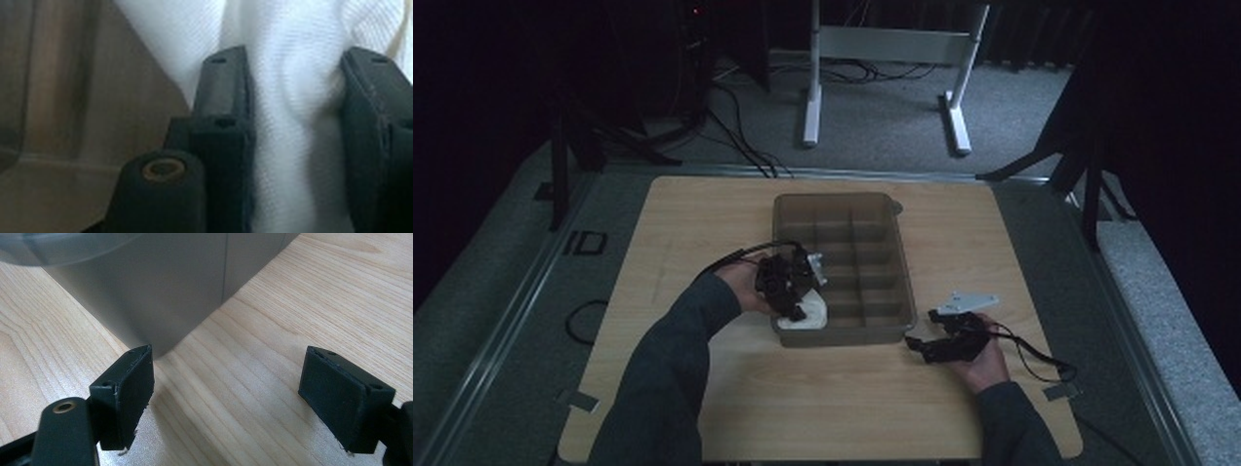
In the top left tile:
in the picture how much farther away the point at x=69, y=3 is than the point at x=367, y=143
(Unit: mm)
Answer: ~80 millimetres
What is the distance between the point at x=69, y=3 and the point at x=348, y=155, measured point to point in mm?
Answer: ~108 millimetres
How far is the point at x=232, y=75 from the point at x=367, y=143 in mm?
Answer: ~27 millimetres
